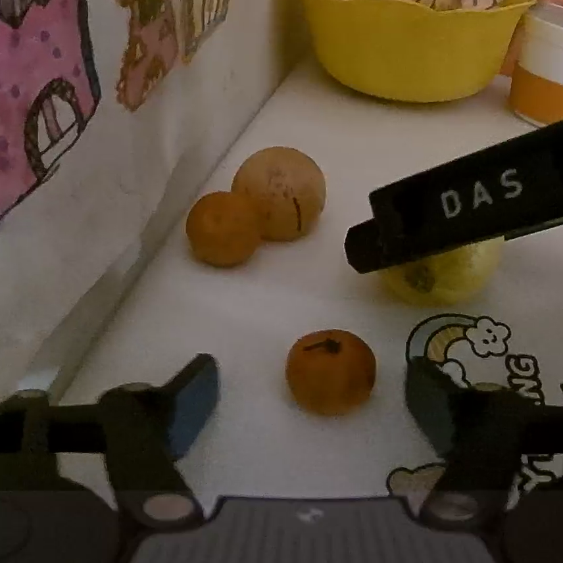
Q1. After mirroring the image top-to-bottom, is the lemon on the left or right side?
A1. right

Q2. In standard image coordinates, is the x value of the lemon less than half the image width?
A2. no

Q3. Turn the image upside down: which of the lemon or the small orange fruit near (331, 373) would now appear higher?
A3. the small orange fruit

